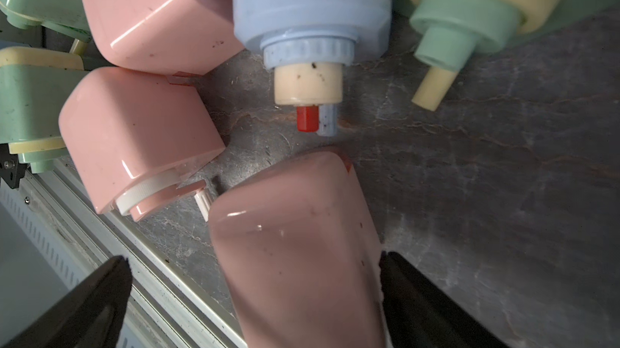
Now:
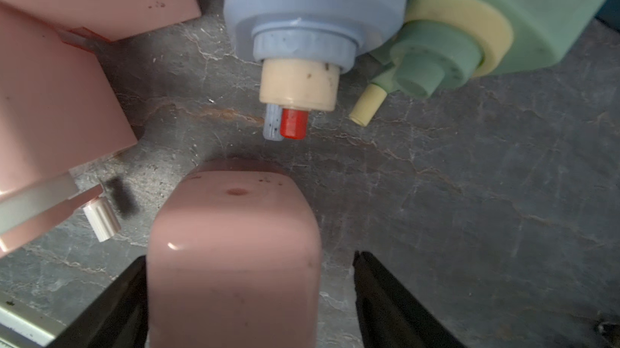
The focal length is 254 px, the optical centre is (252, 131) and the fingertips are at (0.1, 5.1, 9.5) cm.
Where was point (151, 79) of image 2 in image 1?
[232, 97]
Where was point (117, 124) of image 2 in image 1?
[207, 134]
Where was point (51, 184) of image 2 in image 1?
[162, 175]
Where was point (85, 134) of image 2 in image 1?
[180, 142]
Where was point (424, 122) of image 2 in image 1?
[546, 94]
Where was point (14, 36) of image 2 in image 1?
[139, 88]
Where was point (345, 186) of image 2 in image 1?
[426, 181]
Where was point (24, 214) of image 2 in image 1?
[147, 192]
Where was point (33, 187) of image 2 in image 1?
[151, 175]
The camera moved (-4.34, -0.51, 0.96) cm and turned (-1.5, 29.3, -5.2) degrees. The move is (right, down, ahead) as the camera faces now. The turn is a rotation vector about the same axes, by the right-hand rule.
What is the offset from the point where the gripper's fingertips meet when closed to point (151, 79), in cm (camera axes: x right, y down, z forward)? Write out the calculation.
Same point in image 1: (232, 97)
Lens distortion: small
Corrected for the turn = (232, 97) rotated by (1.5, -29.3, 5.2) degrees = (86, 74)
Parallax in x = 86 − 151 = -65 px
Pixels from centre = 86 − 252 = -166 px
Depth = (focal length × move right − pixels from centre × move ahead) ÷ parallax = (254 × (-4.34) − (-166) × 0.96) ÷ (-65) = (-1102.36 − (-159.36)) ÷ (-65) = -943 ÷ (-65) = 14.5 cm
Right of the camera ≈ -5.7 cm
Down from the camera ≈ -2.7 cm
Offset = (right, down, depth) − fingertips = (-5.7, -2.7, 14.5) − (0.1, 5.1, 9.5) = (-5.8, -7.8, 5.0) cm
Between the fingers? no
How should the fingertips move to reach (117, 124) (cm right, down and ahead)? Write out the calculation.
Same point in image 1: (207, 134)
Lens distortion: small
Corrected for the turn = (207, 134) rotated by (1.5, -29.3, 5.2) degrees = (44, 115)
Parallax in x = 44 − 117 = -73 px
Pixels from centre = 44 − 252 = -208 px
Depth = (focal length × move right − pixels from centre × move ahead) ÷ parallax = (254 × (-4.34) − (-208) × 0.96) ÷ (-73) = (-1102.36 − (-199.68)) ÷ (-73) = -902.68 ÷ (-73) = 12.4 cm
Right of the camera = (x − centre x) × depth ÷ focal length = (117 − 252) × 12.4 ÷ 254 = -6.6 cm
Down from the camera = (y − centre y) × depth ÷ focal length = (124 − 131) × 12.4 ÷ 254 = -0.3 cm
Offset = (right, down, depth) − fingertips = (-6.6, -0.3, 12.4) − (0.1, 5.1, 9.5) = (-6.7, -5.4, 2.9) cm
Between the fingers? no
